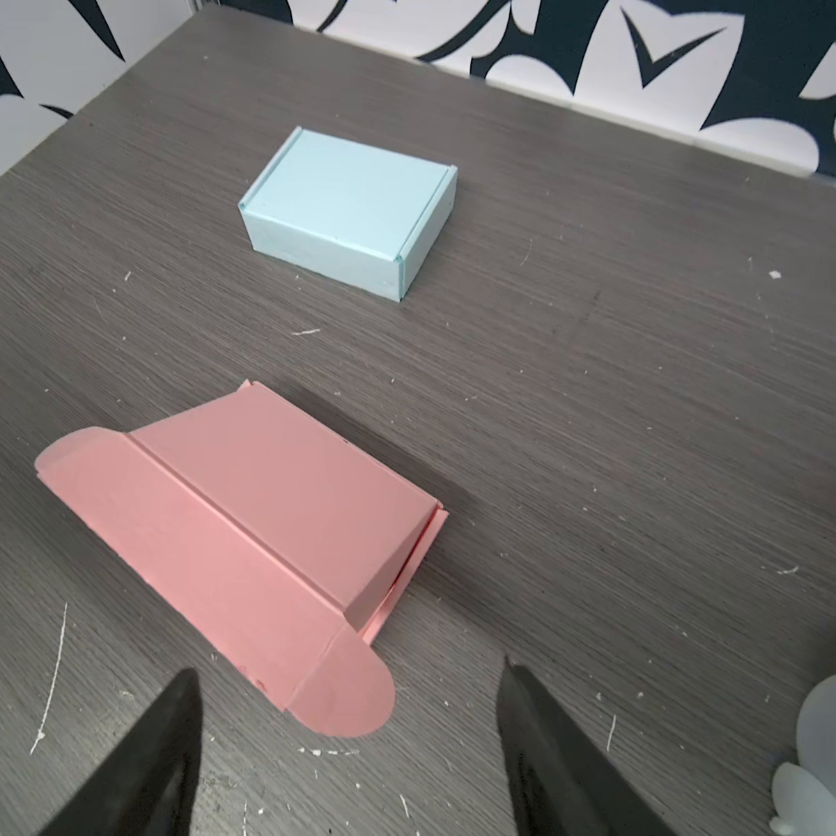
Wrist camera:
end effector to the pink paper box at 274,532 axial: 4.2 inches
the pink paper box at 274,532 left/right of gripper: left
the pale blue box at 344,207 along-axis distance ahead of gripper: 13.6 inches
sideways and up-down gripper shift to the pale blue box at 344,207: 0.1 inches to the left and 2.5 inches up
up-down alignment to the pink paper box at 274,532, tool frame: 2.0 inches down
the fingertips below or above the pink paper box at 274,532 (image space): below
